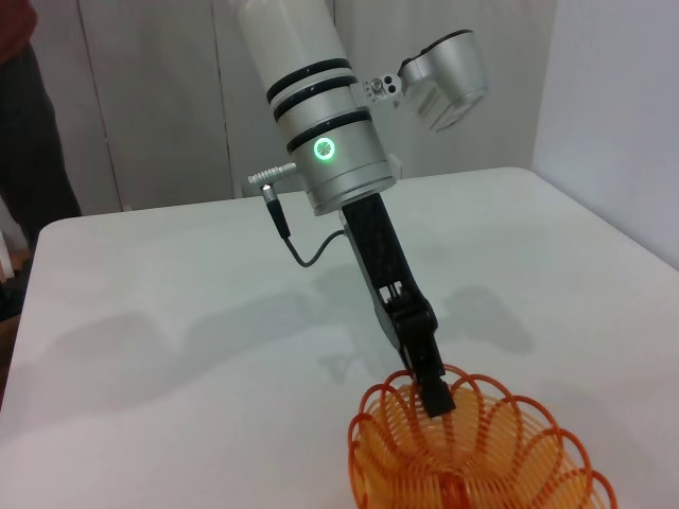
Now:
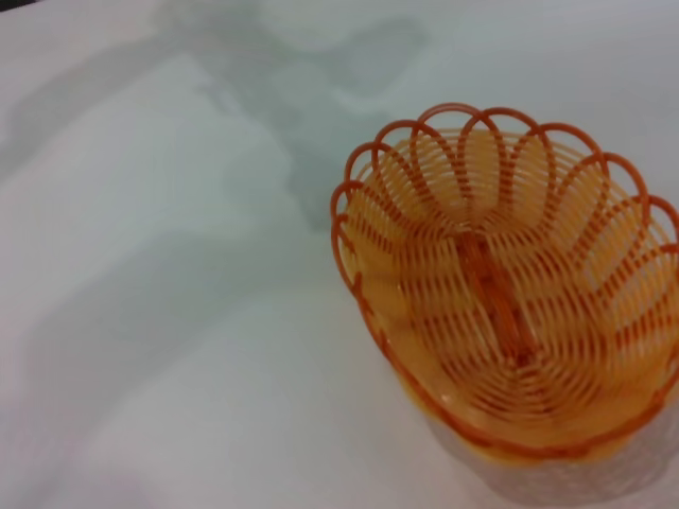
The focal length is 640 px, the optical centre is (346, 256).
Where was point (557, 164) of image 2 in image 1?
[524, 430]
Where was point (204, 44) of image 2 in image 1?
[249, 266]
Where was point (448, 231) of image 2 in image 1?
[433, 469]
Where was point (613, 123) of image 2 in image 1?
[573, 397]
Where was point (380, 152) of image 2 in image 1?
[387, 392]
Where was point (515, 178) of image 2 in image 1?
[489, 433]
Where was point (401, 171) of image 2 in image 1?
[401, 409]
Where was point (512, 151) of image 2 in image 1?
[490, 411]
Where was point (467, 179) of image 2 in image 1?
[451, 426]
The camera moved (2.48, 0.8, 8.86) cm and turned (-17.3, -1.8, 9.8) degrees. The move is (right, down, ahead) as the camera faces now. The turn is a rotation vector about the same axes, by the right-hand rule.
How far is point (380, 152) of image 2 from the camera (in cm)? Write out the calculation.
Match in image 1: (387, 392)
Lens distortion: small
With the camera's turn undone = (387, 392) rotated by (17.3, 1.8, -9.8) degrees = (412, 187)
Parallax in y = 187 - 152 = 35 px
Pixels from centre = 187 - 256 = -69 px
Depth = (focal length × move down - pixels from centre × move ahead) / parallax = (640 × 0.8 - (-69) × 8.86) / 35 = (512 - (-611.34)) / 35 = 1123.34 / 35 = 32.1 cm
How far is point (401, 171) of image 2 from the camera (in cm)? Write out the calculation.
Match in image 1: (401, 409)
Lens distortion: small
With the camera's turn undone = (401, 409) rotated by (17.3, 1.8, -9.8) degrees = (428, 201)
Parallax in y = 201 - 171 = 30 px
Pixels from centre = 201 - 256 = -55 px
Depth = (focal length × move down - pixels from centre × move ahead) / parallax = (640 × 0.8 - (-55) × 8.86) / 30 = (512 - (-487.3)) / 30 = 999.3 / 30 = 33.3 cm
